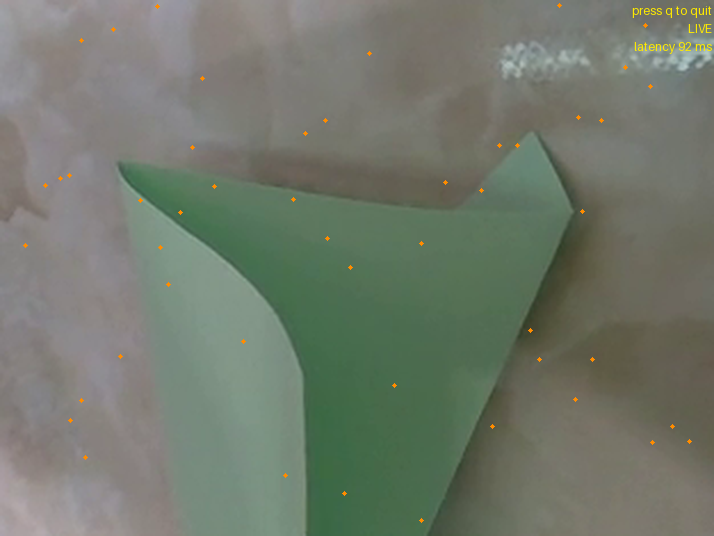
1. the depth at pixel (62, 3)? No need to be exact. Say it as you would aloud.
seven inches
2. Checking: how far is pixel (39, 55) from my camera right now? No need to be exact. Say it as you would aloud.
eight inches
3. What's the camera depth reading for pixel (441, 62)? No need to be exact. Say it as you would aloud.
five inches
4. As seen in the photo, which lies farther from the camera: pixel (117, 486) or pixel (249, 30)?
pixel (117, 486)
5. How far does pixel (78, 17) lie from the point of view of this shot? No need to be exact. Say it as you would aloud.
seven inches
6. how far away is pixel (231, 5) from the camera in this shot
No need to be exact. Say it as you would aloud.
six inches
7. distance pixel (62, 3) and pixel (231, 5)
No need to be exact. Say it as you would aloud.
two inches
